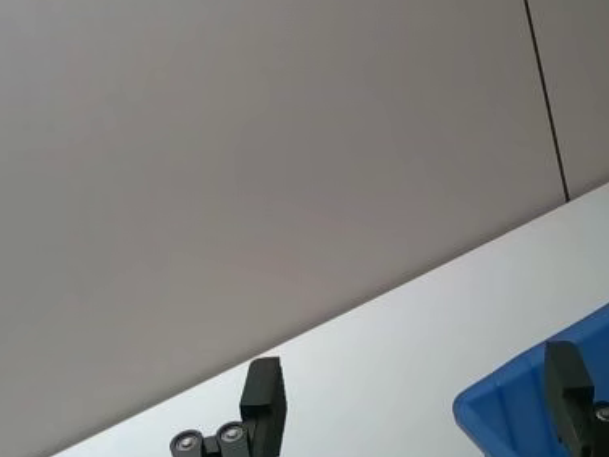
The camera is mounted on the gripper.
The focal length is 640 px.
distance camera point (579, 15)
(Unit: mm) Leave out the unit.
590

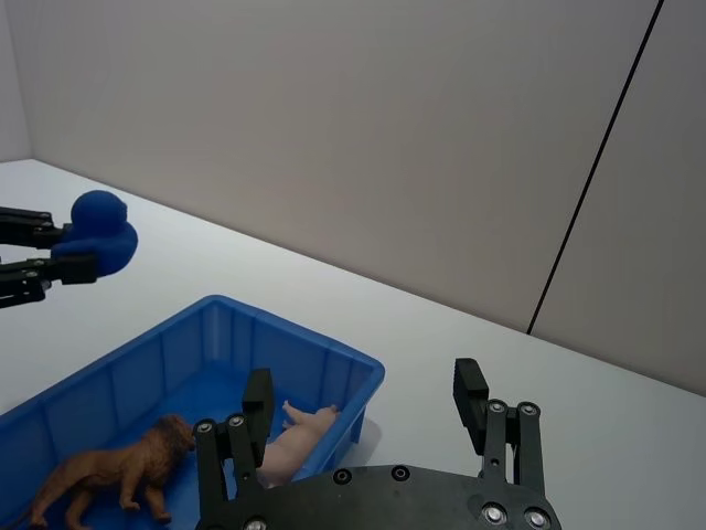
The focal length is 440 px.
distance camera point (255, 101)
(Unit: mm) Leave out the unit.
616

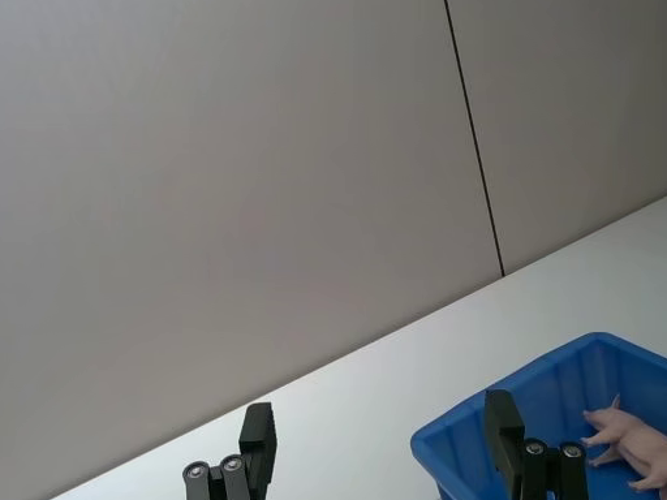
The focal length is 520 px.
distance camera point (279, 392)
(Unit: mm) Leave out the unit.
572

